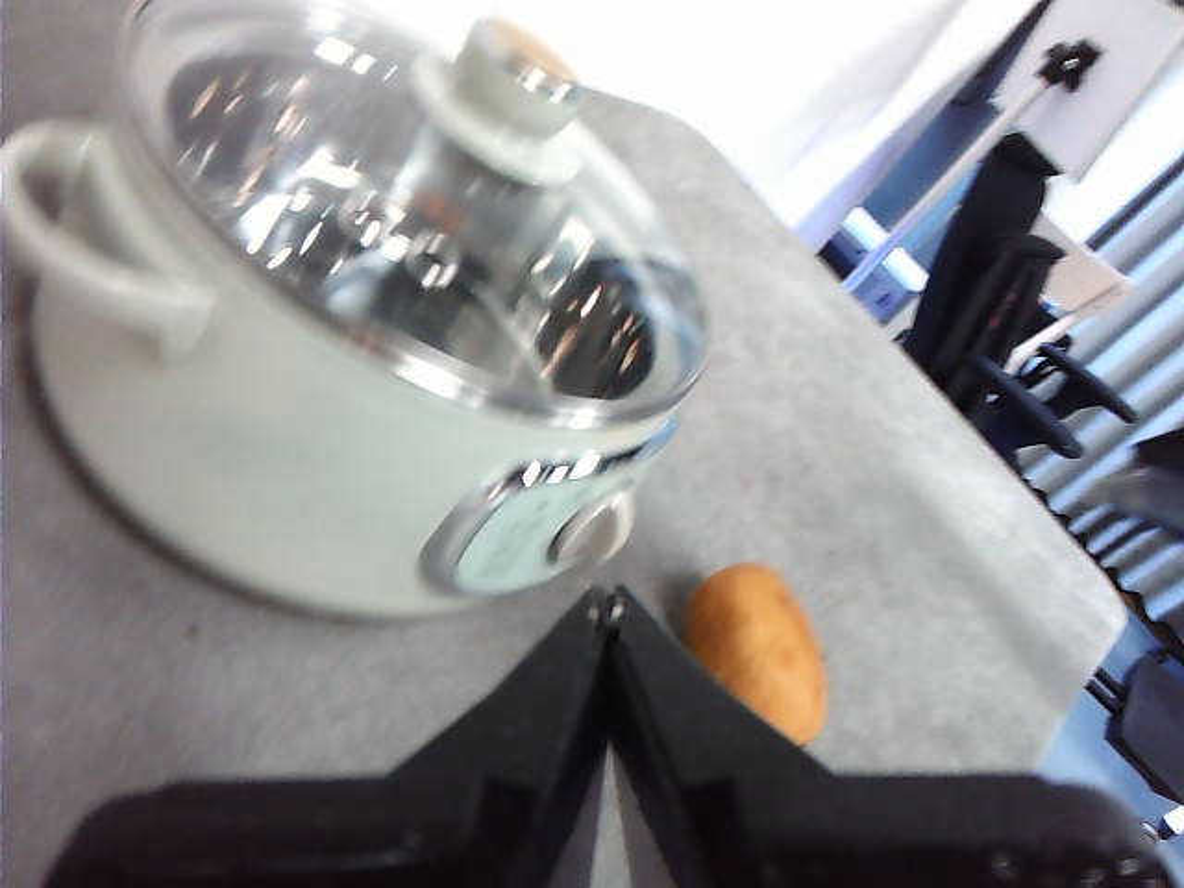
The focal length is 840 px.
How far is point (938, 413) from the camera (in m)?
0.905
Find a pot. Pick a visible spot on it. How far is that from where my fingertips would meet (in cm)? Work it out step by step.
Where the fingertips would meet: at (612, 646), depth ~ 12.3 cm
Pot: at (280, 465), depth ~ 26.8 cm
Ahead = object depth - fingertip depth = 26.8 - 12.3 = 14.5 cm
Right of the fingertips ~ -10.5 cm
Down from the fingertips ~ -2.3 cm
Total distance = sqrt(ahead**2 + right**2 + down**2) = sqrt(14.5**2 + (-10.5)**2 + (-2.3)**2) = 18.0 cm
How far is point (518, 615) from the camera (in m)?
0.395
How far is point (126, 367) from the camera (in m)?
0.268
